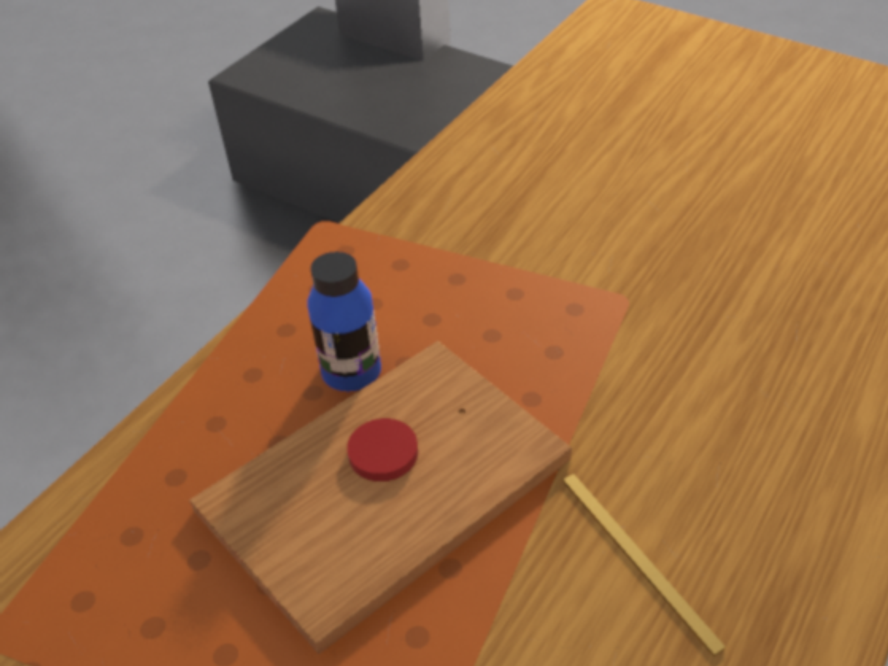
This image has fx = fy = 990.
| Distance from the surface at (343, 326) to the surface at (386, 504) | 0.12 m |
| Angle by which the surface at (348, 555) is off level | 0° |
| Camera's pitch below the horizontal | 45° |
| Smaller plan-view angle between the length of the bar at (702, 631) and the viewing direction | 28° |
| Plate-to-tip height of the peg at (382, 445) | 0.01 m |
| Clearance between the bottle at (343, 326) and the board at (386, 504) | 0.01 m |
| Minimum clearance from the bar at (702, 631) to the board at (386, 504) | 0.01 m |
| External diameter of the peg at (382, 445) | 0.05 m |
